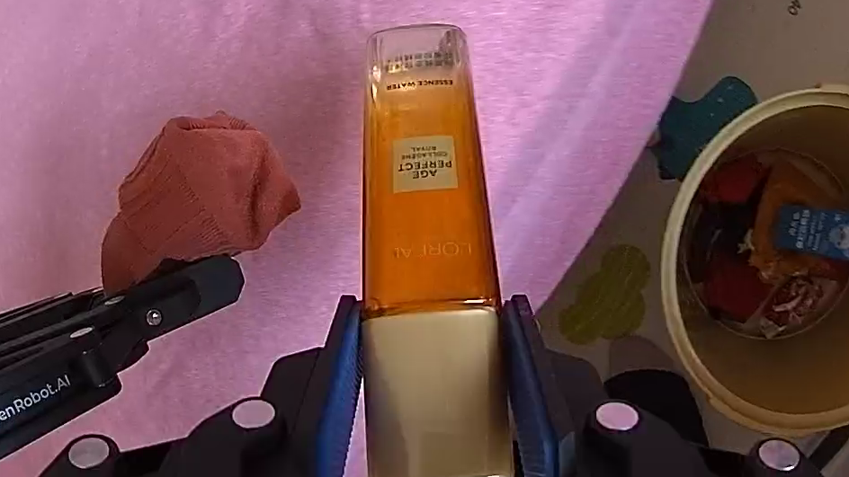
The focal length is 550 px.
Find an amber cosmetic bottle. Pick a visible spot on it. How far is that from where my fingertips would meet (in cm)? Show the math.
Where the fingertips would meet: pixel (432, 326), depth ~ 12.9 cm
Amber cosmetic bottle: pixel (438, 425), depth ~ 10.6 cm
Forward = object depth - fingertip depth = 10.6 - 12.9 = -2.3 cm
Right of the fingertips ~ 0.1 cm
Down from the fingertips ~ 1.5 cm
Distance = sqrt(forward**2 + right**2 + down**2) = sqrt((-2.3)**2 + 0.1**2 + 1.5**2) = 2.7 cm
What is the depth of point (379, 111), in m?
0.141
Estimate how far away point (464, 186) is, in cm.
12.9
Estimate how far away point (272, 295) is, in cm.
26.5
